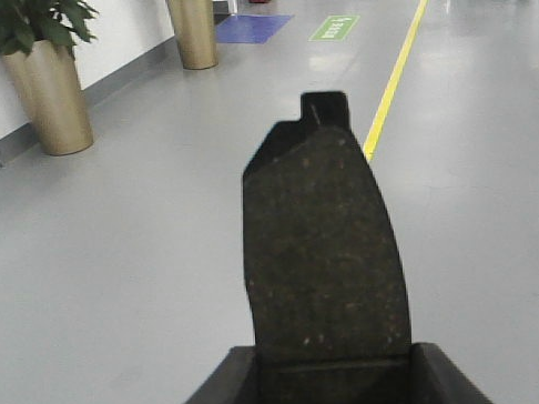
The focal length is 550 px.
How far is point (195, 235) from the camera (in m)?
2.041
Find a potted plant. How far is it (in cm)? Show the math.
Pixel: (192, 16)
Endpoints: (175, 35), (214, 32)
Size in pixels = √((214 − 175)² + (35 − 32)²) = 39 px
Real size ≈ 25.0 cm
Depth = focal length × real size ÷ size in pixels = 550 × 25.0 ÷ 39 = 352.6 cm
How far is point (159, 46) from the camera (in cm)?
382.5
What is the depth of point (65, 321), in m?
1.685
